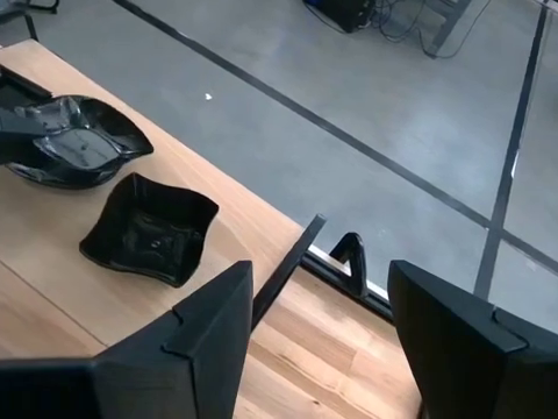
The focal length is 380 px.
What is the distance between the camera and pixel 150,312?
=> 31.0 cm.
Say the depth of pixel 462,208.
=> 193.7 cm.
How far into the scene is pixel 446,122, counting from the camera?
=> 233.7 cm.
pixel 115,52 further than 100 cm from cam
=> Yes.
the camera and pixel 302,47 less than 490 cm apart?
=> Yes.
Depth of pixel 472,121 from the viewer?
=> 240.4 cm.
